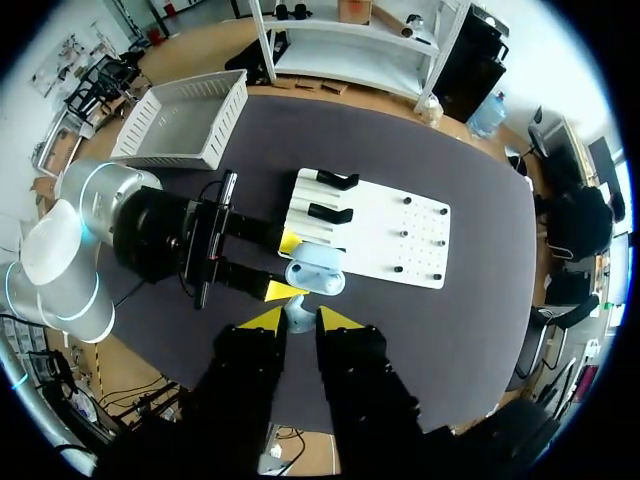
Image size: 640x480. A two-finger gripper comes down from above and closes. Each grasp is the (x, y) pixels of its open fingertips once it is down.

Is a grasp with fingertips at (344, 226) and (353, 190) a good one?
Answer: No

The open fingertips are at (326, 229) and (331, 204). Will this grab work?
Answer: Yes

